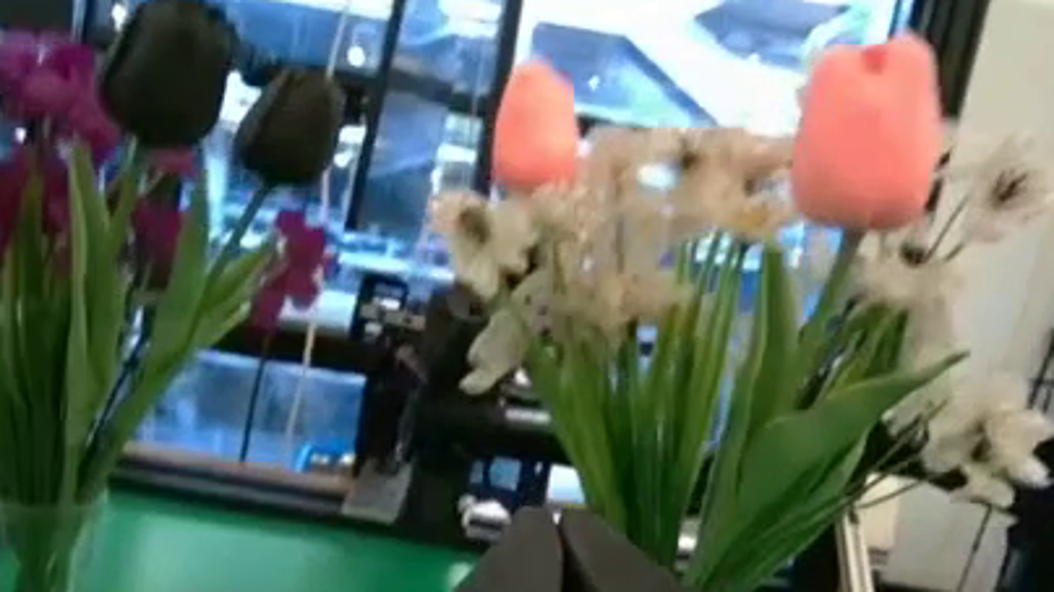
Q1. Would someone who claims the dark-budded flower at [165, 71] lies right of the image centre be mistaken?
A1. Yes

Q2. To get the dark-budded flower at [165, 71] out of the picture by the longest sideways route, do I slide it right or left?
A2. Right

